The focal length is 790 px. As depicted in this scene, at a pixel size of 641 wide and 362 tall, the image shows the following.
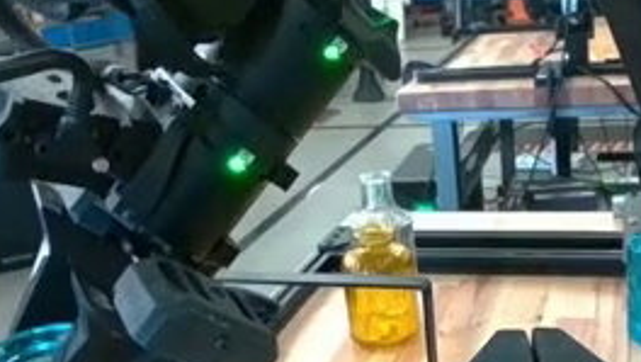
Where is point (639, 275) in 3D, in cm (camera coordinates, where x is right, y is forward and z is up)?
(25.4, 59.2, -7.5)

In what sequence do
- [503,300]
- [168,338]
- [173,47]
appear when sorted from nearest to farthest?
[168,338], [173,47], [503,300]

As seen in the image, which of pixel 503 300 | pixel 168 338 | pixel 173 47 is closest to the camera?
pixel 168 338

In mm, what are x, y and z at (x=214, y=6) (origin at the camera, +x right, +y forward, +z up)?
(-35, 291, 61)

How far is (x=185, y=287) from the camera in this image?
285 mm

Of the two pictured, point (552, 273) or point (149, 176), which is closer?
point (149, 176)

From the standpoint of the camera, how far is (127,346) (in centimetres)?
32.2

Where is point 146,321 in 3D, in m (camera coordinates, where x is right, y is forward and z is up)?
(-0.055, 0.269, -0.046)

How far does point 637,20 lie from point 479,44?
1818 millimetres

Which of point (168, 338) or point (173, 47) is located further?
point (173, 47)

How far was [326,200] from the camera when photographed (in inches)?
150.30

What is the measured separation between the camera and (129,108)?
318 mm

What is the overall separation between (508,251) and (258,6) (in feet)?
1.770

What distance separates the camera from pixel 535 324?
662 mm

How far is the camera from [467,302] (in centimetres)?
72.6

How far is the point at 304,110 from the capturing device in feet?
1.064

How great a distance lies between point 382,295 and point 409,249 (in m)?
0.046

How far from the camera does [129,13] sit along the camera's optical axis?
29.1cm

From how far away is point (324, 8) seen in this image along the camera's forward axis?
0.313 m

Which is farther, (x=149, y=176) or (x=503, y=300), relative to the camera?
(x=503, y=300)

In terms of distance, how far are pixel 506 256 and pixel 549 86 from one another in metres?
1.032

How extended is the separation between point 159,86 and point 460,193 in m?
1.665
